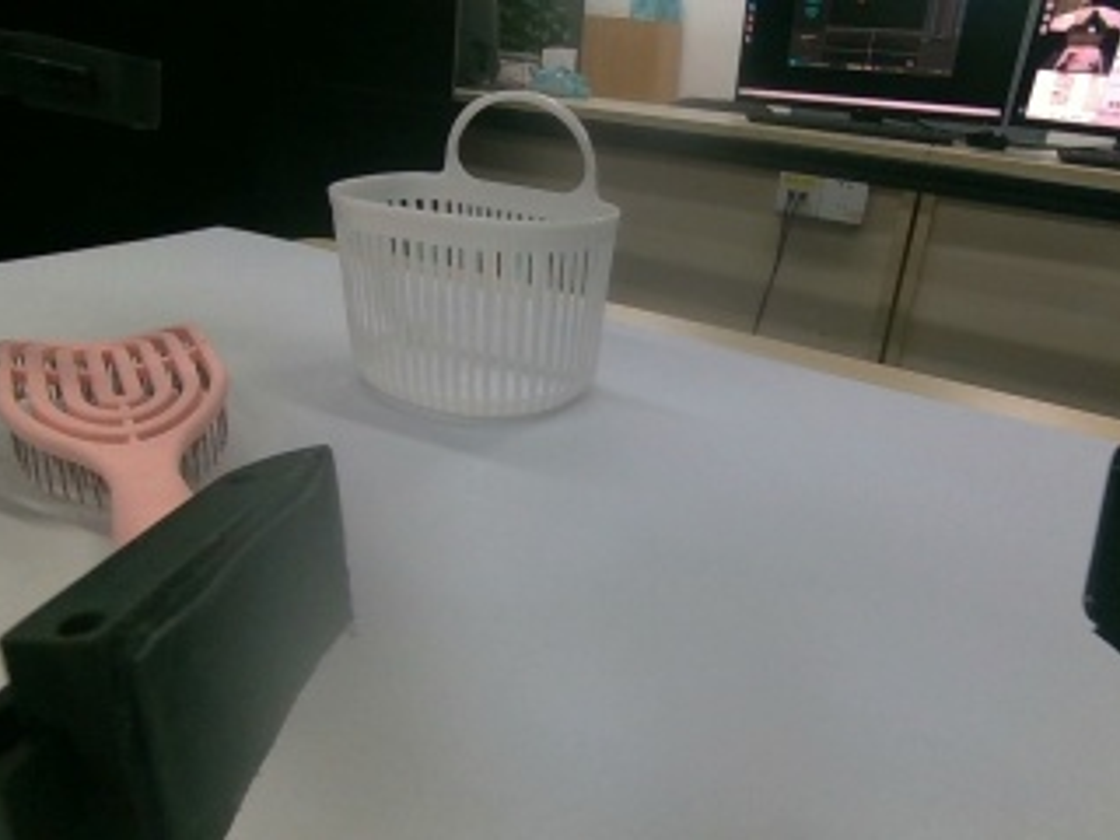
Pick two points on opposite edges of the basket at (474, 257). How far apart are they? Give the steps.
Actual size ≈ 12.6 cm
Edge pixels: (345, 277), (615, 239)
Apparent size = sqrt((615 - 345)^2 + (277 - 239)^2) = 273 px
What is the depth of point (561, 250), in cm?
33.0
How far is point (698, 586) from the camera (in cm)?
25.8
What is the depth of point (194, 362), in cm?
30.8
